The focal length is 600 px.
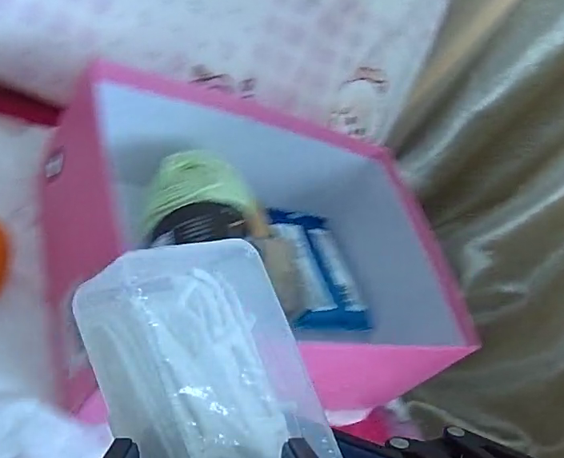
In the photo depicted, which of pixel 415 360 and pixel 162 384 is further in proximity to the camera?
pixel 415 360

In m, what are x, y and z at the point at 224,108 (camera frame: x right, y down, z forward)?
(-0.041, -0.090, 0.439)

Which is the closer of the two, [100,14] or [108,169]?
[108,169]

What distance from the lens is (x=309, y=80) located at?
56.8 centimetres

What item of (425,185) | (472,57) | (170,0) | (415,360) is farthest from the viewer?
(425,185)

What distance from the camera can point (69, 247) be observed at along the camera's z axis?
0.343 metres

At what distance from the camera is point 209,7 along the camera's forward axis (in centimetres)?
48.6

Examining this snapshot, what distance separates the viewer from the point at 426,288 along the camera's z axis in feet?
1.596

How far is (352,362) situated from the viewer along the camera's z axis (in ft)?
1.199

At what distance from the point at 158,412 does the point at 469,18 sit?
2.903 ft

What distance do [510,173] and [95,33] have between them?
23.14 inches

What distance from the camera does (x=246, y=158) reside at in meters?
0.494

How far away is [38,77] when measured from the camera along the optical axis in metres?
0.425

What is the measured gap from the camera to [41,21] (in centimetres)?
39.2

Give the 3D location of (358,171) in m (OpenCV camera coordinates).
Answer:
(0.071, -0.054, 0.555)

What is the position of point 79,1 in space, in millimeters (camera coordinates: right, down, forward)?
(-144, -175, 408)

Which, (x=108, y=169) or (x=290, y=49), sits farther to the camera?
(x=290, y=49)

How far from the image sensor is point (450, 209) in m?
0.856

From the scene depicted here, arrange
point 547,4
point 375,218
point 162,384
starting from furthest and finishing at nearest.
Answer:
point 547,4 > point 375,218 > point 162,384

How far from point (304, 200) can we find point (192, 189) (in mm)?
178

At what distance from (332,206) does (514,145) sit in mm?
366

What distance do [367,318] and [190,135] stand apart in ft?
0.718

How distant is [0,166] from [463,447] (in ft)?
1.180
